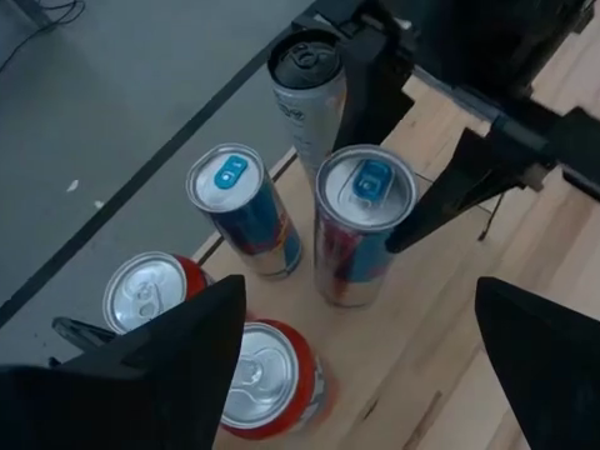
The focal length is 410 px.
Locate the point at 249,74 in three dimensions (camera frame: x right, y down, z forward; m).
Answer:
(-0.219, -0.664, 1.812)

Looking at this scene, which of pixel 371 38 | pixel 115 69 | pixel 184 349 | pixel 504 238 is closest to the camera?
pixel 184 349

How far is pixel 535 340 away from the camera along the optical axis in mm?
79

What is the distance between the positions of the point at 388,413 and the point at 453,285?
5.17 inches

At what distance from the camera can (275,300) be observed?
1.188 feet

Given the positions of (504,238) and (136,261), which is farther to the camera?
(504,238)

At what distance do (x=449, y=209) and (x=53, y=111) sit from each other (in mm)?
2223

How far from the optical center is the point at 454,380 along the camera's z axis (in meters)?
0.341

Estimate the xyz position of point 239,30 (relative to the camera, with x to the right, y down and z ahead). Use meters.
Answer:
(-0.287, -0.932, 1.971)

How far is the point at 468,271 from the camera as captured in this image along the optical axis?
381 mm

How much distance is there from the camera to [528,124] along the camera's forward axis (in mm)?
162

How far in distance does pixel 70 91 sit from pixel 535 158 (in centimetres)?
229.0

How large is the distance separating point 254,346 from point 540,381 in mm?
167

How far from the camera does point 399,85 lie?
225 millimetres

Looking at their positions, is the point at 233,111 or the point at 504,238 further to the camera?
the point at 233,111

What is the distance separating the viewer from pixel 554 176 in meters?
0.406

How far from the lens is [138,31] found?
212.3 cm
